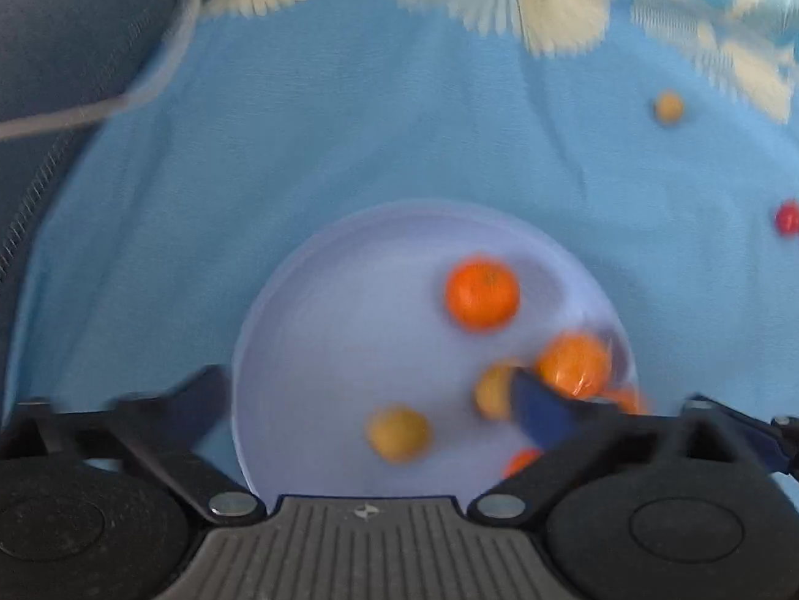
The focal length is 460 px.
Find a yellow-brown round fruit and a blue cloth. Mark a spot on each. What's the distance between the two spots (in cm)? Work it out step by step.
Yellow-brown round fruit: at (398, 431), depth ≈ 19.6 cm
Blue cloth: at (326, 107), depth ≈ 30.1 cm
Offset across the image ≈ 18.7 cm
Depth offset = 30.1 − 19.6 = 10.5 cm
Straight-line distance = √(offset across the image² + depth offset²) = √(18.7² + 10.5²) = 21.4 cm
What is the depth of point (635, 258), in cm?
26.0
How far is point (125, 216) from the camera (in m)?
0.255
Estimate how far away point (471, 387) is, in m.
0.216
